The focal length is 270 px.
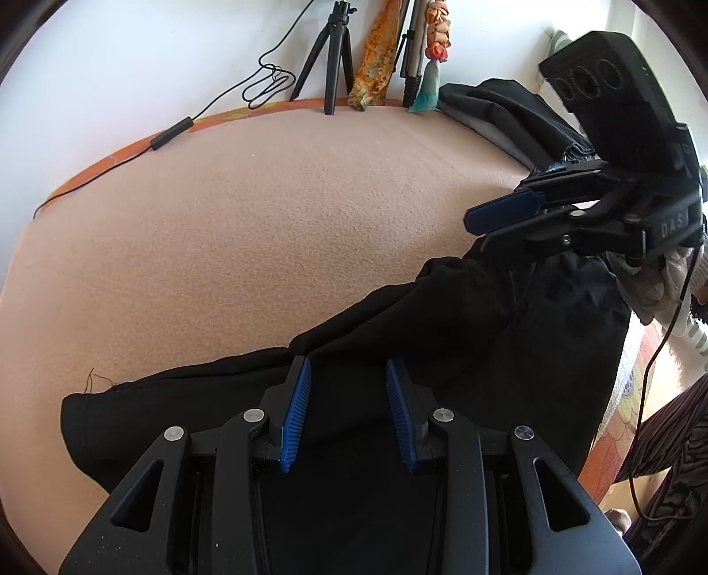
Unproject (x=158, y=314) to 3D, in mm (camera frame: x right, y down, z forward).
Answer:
(-120, 13, 140)

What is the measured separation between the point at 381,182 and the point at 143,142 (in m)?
0.39

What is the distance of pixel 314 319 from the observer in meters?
0.15

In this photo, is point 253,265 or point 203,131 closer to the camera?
point 253,265

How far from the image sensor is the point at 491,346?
0.495 feet

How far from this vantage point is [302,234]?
0.619 ft

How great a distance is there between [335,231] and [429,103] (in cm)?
37.3

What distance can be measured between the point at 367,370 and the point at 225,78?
0.47 meters

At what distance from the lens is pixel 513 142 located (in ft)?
1.12

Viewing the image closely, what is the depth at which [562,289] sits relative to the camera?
0.18 metres

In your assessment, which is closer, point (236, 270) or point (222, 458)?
point (222, 458)

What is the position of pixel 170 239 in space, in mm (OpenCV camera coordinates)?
(-139, -43, 176)

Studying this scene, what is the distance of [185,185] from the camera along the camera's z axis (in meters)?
0.21

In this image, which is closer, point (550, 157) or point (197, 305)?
point (197, 305)

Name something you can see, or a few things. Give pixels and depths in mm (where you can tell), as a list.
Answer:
- black tripod (332,58)
- peach blanket (248,230): 187 mm
- cable (177,131)

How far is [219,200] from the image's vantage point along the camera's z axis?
20.4 centimetres

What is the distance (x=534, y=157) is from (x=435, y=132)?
6.59 inches

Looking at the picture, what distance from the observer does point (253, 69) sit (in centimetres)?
31.1
